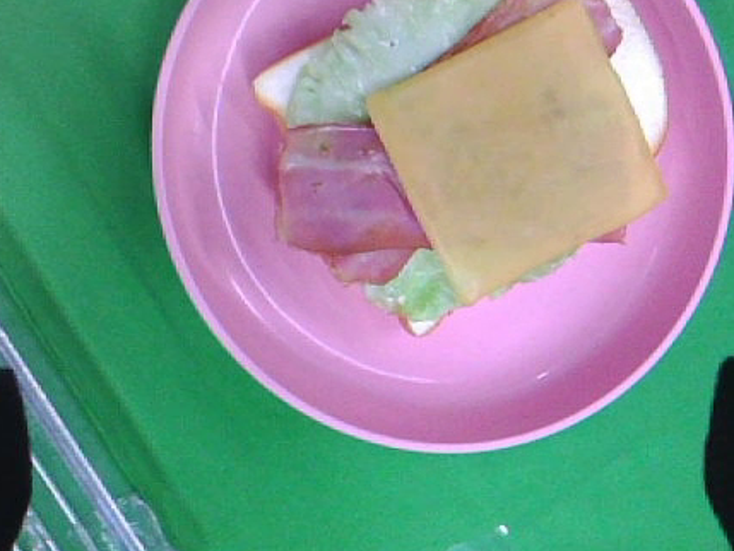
Q: In the camera image, with column numbers increasing leftward, does the sandwich have a larger or smaller column number than the gripper?
A: smaller
Q: Would moving the gripper right in the camera's view bring it closer to the cheese square?
A: yes
Q: Is the strip of image to the left of the cheese square wider than the strip to its right?
A: yes
